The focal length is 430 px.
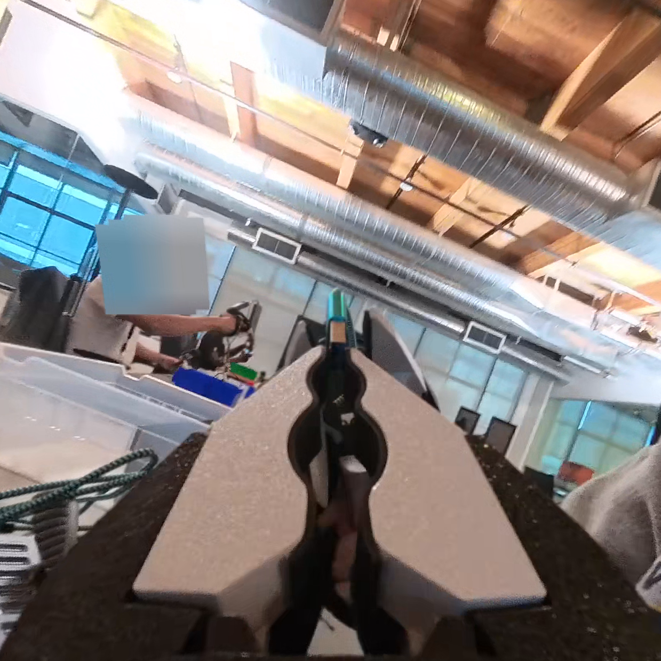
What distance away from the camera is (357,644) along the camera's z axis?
280mm

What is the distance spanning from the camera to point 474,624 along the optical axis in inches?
2.14

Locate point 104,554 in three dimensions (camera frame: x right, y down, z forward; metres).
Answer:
(-0.036, 0.036, 0.065)

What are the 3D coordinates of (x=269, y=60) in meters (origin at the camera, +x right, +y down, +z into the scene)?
(-0.354, -1.529, 2.809)

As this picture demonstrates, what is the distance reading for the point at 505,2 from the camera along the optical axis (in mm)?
2906

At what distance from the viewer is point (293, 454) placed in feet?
0.29

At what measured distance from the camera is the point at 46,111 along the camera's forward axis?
14.656 feet

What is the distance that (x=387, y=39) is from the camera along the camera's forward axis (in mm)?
2740

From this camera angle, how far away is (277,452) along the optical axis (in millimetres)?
87

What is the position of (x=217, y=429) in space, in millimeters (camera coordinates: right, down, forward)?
(-25, 23, 94)

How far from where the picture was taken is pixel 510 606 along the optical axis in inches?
2.24

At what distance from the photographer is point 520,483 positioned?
79mm
